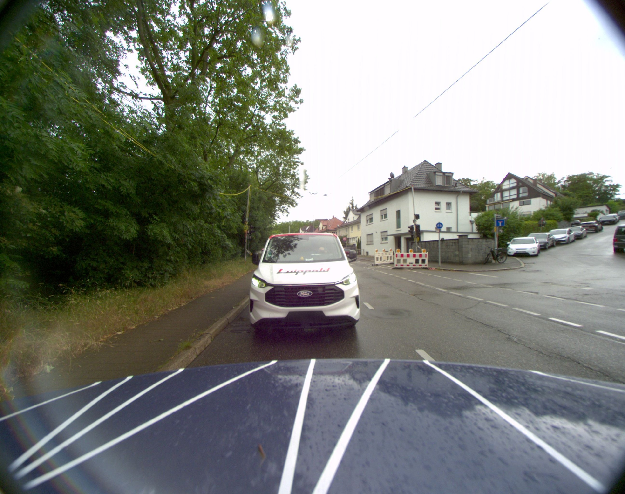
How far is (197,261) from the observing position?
32.0ft

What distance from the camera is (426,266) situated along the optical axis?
1425cm

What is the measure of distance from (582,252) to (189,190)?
27153mm

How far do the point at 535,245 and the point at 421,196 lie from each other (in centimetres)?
1042

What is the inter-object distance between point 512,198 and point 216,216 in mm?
66981

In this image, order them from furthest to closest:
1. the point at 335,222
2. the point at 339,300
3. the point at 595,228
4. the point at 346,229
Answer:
the point at 335,222 > the point at 346,229 > the point at 595,228 > the point at 339,300

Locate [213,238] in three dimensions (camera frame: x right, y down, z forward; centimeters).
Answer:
(-519, -55, 1132)

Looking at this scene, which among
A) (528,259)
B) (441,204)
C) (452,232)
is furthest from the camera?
(441,204)

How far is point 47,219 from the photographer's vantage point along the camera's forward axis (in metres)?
3.65

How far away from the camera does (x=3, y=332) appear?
3.68 meters

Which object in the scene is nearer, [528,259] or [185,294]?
[185,294]

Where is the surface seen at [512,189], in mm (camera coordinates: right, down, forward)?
(47136, -14301, 52194)

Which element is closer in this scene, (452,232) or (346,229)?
(452,232)

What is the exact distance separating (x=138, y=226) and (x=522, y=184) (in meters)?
69.1

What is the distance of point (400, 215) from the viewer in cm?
2650

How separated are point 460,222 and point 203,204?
27456 millimetres

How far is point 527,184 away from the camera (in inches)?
1912

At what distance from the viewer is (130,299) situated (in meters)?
6.03

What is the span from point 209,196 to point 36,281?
491 cm

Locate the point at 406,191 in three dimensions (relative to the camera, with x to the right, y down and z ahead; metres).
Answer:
(10.28, -6.36, 24.33)

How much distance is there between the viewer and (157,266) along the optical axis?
690cm

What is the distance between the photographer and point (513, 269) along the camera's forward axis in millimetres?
12285

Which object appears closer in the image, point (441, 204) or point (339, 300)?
point (339, 300)
